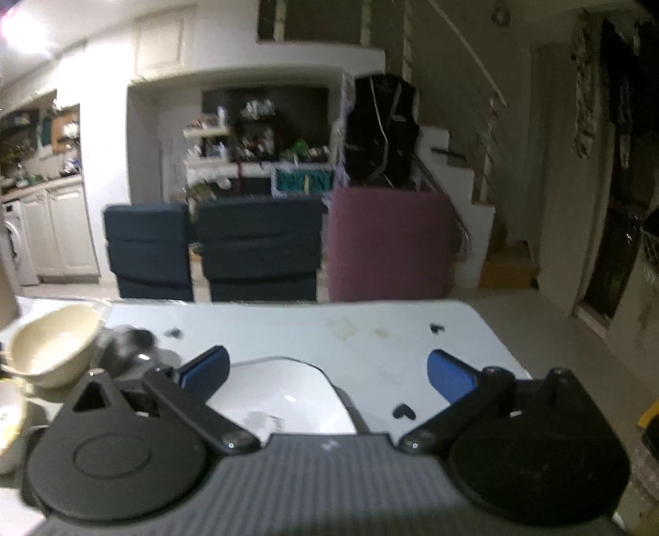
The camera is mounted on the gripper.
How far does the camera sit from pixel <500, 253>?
239.9 centimeters
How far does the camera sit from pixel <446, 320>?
53.6 centimeters
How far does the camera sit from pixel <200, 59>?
139.1 centimeters
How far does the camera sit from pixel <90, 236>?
181.4 centimeters
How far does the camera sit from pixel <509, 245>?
249.0 centimeters
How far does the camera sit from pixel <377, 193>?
170.5 centimeters
